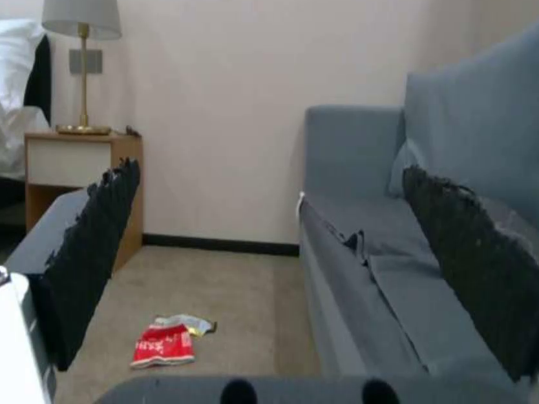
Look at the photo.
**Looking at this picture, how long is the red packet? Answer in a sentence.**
I'd say 156 mm.

